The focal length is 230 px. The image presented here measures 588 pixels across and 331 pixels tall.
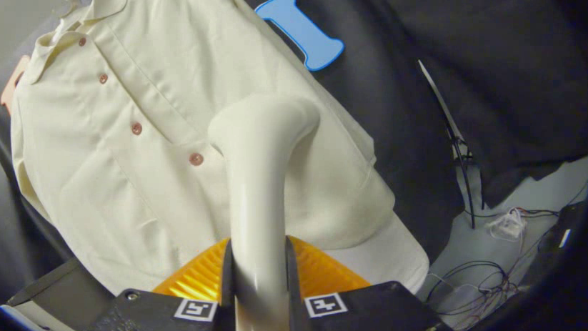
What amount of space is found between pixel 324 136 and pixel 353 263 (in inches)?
6.41

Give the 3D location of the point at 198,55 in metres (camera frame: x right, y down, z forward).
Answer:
(-0.103, -0.139, 0.217)

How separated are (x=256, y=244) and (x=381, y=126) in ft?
2.048

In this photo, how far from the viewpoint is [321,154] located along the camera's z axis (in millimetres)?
231

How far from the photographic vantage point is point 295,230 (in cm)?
23.1

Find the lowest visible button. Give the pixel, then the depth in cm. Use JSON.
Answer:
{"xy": [195, 159], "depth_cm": 21.6}

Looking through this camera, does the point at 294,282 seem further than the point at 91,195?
No

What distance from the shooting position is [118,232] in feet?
0.653

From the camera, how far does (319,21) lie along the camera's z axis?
583 millimetres

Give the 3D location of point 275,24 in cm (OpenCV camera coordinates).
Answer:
(-4.1, -46.8, 56.7)

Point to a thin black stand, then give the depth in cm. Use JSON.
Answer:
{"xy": [459, 153], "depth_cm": 87.0}

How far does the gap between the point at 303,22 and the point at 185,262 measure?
2.373 ft

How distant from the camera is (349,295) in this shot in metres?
0.076

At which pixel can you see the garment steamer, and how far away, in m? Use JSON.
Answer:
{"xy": [256, 188], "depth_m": 0.134}

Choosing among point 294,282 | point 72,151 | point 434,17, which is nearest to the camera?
point 294,282

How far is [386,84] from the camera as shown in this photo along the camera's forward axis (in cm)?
62.1

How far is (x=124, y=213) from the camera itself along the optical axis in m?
0.202

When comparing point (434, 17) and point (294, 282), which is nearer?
point (294, 282)

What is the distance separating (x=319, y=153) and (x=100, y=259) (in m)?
0.297

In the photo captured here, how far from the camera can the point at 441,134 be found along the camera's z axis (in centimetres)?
77.7

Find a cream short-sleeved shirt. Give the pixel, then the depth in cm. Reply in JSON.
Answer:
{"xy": [134, 160], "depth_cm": 20.4}
